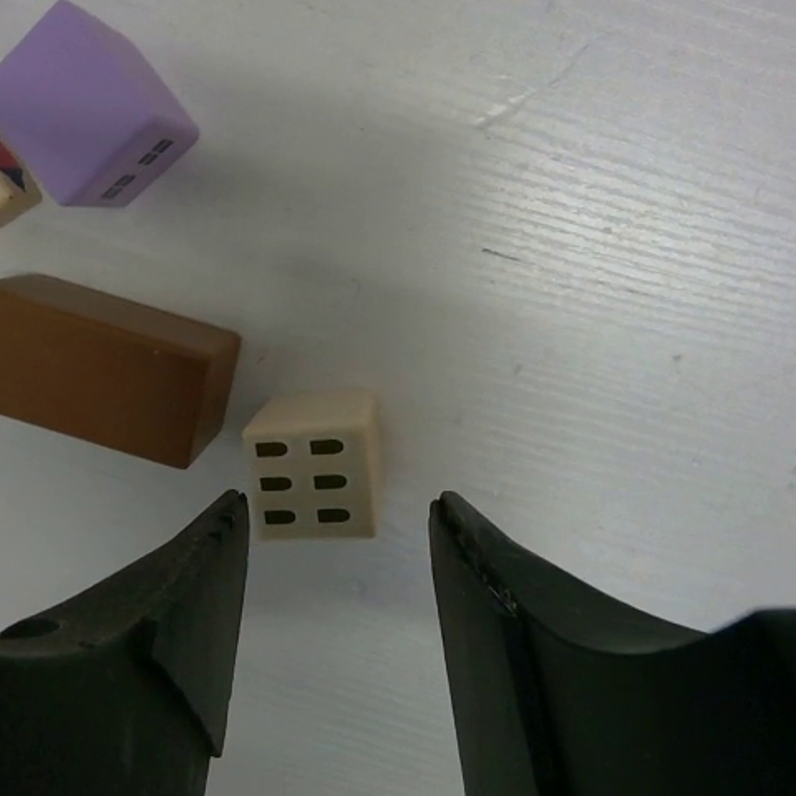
Question: Going sideways, which direction moves the gripper toward the purple cube @ column 78, row 103: right or left?
Answer: Left

Question: are the fingers sitting to the left of the brown block @ column 75, row 360?
Answer: No

Question: Would advancing the gripper 2.5 cm along its pointing direction leave the fingertips short of the point level with the purple cube @ column 78, row 103?
Answer: Yes

